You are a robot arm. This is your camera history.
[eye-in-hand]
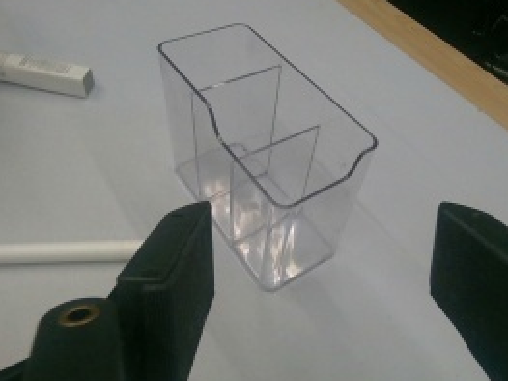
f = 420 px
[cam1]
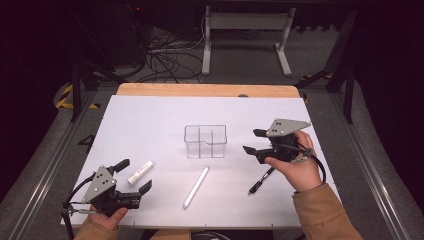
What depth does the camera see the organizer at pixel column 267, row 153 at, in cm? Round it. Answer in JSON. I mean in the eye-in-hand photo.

{"value_cm": 23}

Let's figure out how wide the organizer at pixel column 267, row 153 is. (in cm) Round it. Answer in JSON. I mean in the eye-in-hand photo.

{"value_cm": 16}

